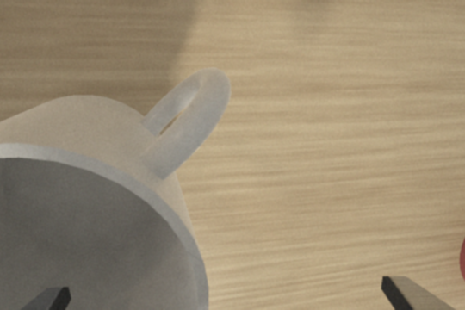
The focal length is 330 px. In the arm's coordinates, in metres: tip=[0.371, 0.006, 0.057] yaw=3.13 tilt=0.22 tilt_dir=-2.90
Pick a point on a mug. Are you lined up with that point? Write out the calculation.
Mug: pixel (75, 211)
Where the gripper would land: (189, 192)
Gap right in the image ≈ -0.062 m
Gap up in the image ≈ -0.002 m
Image right, in the arm's axes = (cos(yaw), sin(yaw)) = (cos(3.13), sin(3.13)) = (-1.000, 0.012)
Image up, in the arm's axes = (-sin(yaw), cos(yaw)) = (-0.012, -1.000)
Move = gap right × image right + gap up × image up = -0.062 × (-1.000, 0.012) + (-0.002) × (-0.012, -1.000) = (0.062, 0.001) m
Goal = tip + move = (0.371, 0.006) + (0.062, 0.001) = (0.433, 0.007) m
Length of the move = √(0.062² + 0.001²) = 0.062 m
Lined up (within 0.02 m)? 0.062 ≥ 0.02, so no
